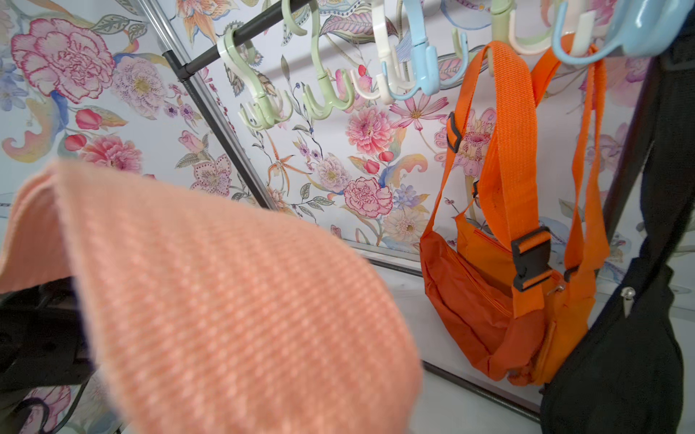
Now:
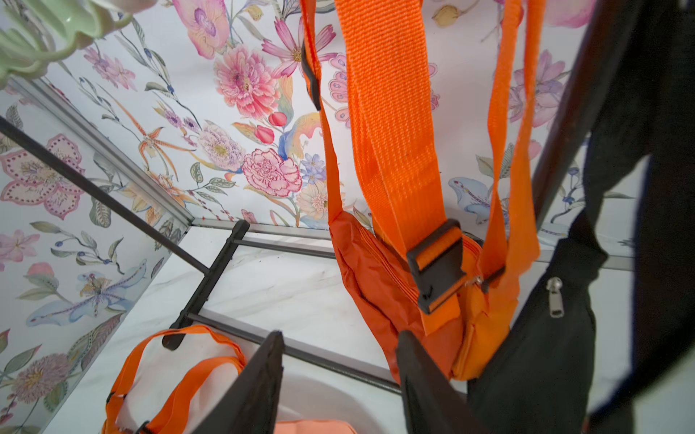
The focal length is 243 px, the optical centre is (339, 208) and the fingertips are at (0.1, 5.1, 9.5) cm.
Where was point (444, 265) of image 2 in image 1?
[536, 256]
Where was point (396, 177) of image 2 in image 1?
[511, 193]
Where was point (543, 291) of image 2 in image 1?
[618, 299]
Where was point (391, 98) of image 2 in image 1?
[515, 142]
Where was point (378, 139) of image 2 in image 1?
[504, 167]
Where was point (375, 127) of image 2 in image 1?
[503, 159]
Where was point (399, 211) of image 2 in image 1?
[510, 214]
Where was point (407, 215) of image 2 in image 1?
[514, 218]
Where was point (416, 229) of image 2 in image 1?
[519, 228]
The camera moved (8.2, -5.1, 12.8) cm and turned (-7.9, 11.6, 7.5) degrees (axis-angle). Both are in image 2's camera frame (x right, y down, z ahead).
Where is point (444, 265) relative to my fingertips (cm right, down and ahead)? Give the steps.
Match in image 1: (536, 256)
Lens distortion: small
With the camera's turn undone = (536, 256) rotated by (7.9, -11.6, -7.5) degrees = (466, 199)
Disparity in y = 199 − 265 = -66 px
Pixels from centre = 199 − 208 = -9 px
Depth = (focal length × move down − pixels from centre × move ahead) ÷ disparity = (243 × (-5.1) − (-9) × 12.8) ÷ (-66) = (-1239.3 − (-115.2)) ÷ (-66) = -1124.1 ÷ (-66) = 17.0 cm
Right of the camera ≈ 7.4 cm
Down from the camera ≈ 3.7 cm
From the fingertips = (right, down, depth) − fingertips = (7.4, 3.7, 17.0) − (0.1, 5.1, 9.5) = (7.3, -1.4, 7.5) cm
Would closing now pinch that exact spot? no
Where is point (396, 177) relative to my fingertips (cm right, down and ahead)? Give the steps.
Match in image 1: (511, 193)
Lens distortion: small
With the camera's turn undone = (511, 193) rotated by (7.9, -11.6, -7.5) degrees = (444, 145)
Disparity in x = 444 − 396 = 48 px
Pixels from centre = 444 − 339 = 105 px
Depth = (focal length × move right − pixels from centre × move ahead) ÷ disparity = (243 × 8.2 − 105 × 12.8) ÷ 48 = (1992.6 − 1344) ÷ 48 = 648.6 ÷ 48 = 13.5 cm
Right of the camera = (x − centre x) × depth ÷ focal length = (396 − 339) × 13.5 ÷ 243 = 3.2 cm
Down from the camera = (y − centre y) × depth ÷ focal length = (177 − 208) × 13.5 ÷ 243 = -1.7 cm
From the fingertips = (right, down, depth) − fingertips = (3.2, -1.7, 13.5) − (0.1, 5.1, 9.5) = (3.1, -6.8, 4.0) cm
Would closing now pinch that exact spot? no
